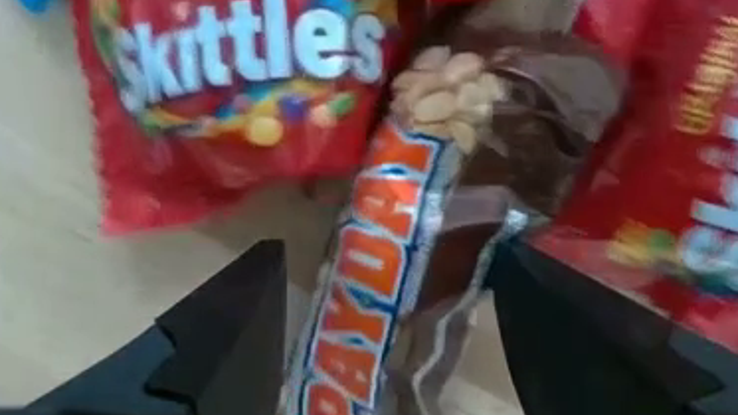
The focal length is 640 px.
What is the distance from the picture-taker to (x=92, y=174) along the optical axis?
5.37 inches

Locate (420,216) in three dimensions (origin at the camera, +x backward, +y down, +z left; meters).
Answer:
(-0.104, 0.001, -0.008)

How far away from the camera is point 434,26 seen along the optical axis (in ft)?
0.360

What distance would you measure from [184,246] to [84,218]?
24 mm

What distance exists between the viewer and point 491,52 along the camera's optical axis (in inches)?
4.04

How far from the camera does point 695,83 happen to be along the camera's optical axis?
10.4cm

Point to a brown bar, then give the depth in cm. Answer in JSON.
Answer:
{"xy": [400, 279], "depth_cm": 10.6}

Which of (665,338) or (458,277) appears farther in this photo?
(458,277)

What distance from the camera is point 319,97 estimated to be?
0.103 m

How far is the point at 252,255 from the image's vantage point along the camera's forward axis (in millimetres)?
99

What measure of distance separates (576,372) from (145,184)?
81 mm

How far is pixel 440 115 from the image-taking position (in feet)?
0.335

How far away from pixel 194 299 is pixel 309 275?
0.164 feet

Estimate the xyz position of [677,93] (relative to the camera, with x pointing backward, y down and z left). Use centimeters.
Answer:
(-10.5, -1.9, -5.0)

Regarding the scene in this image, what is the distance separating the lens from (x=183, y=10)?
0.335ft

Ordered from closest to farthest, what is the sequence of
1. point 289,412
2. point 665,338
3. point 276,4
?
point 665,338
point 276,4
point 289,412

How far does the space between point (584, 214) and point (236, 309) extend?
2.55 inches

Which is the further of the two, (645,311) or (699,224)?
(699,224)
